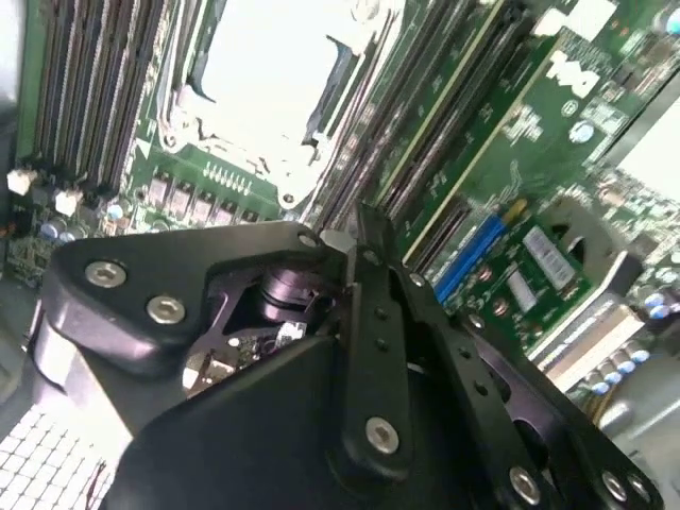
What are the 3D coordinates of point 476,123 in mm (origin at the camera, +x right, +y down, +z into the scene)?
(52, -48, 157)

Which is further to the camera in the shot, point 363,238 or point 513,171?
point 513,171

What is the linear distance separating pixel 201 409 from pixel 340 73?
134mm

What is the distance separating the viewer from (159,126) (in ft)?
0.575

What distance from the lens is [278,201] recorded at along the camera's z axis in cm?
19.1

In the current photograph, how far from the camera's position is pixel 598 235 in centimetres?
13.3

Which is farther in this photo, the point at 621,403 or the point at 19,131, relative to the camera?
the point at 621,403

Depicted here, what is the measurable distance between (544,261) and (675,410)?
0.131m

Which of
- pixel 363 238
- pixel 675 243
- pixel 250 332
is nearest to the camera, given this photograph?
pixel 250 332

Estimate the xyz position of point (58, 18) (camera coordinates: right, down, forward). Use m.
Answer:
(-0.104, -0.087, 0.155)

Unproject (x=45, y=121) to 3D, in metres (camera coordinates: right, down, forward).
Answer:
(-0.124, -0.056, 0.176)

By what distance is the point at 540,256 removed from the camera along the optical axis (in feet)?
0.490

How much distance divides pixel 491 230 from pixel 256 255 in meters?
0.123

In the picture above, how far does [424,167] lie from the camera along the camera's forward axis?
6.97 inches

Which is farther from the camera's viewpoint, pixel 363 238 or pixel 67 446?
pixel 67 446

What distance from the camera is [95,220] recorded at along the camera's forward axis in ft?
0.662

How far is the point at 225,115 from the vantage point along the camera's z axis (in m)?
0.167

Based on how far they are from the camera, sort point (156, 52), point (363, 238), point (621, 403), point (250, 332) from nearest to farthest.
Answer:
1. point (250, 332)
2. point (363, 238)
3. point (156, 52)
4. point (621, 403)

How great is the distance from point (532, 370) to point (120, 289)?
0.320 ft

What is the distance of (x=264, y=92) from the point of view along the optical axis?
0.528ft

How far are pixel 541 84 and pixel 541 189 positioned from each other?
4.4cm

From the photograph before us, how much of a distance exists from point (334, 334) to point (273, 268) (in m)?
0.024

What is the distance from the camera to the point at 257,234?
106 mm
